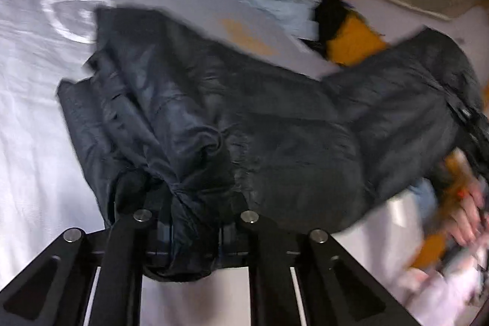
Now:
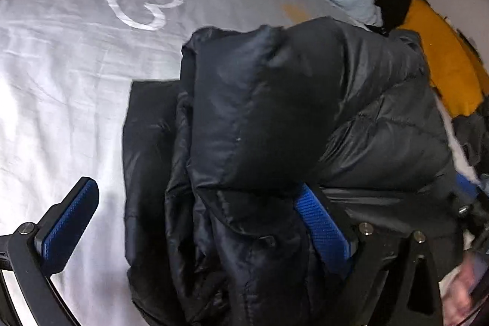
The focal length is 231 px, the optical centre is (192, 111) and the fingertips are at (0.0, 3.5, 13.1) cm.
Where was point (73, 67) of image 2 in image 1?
[5, 87]
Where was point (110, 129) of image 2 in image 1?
[49, 166]
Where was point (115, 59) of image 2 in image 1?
[49, 78]
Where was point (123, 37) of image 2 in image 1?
[58, 51]
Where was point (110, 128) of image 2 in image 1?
[50, 164]
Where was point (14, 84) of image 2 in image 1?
out of view
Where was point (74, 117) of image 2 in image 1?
[11, 151]
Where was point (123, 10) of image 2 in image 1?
[58, 17]
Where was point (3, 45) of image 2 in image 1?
out of view
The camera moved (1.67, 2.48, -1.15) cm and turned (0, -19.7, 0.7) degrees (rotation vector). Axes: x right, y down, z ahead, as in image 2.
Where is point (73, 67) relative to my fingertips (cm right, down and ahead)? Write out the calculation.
In image 1: (5, 87)
Lens distortion: too large to triangulate
Depth by eye ≈ 19.8 cm
Right of the camera ≈ -11.5 cm
Down from the camera ≈ -4.3 cm
Offset = (right, down, depth) − fingertips = (-11.5, -4.3, 19.8) − (0.0, 3.5, 13.1) = (-11.5, -7.8, 6.7) cm
Between the fingers? no
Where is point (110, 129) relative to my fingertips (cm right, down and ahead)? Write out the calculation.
In image 1: (49, 166)
Lens distortion: too large to triangulate
Depth by eye ≈ 16.9 cm
Right of the camera ≈ -6.4 cm
Down from the camera ≈ 1.4 cm
Offset = (right, down, depth) − fingertips = (-6.4, 1.4, 16.9) − (0.0, 3.5, 13.1) = (-6.4, -2.1, 3.8) cm
Between the fingers? no
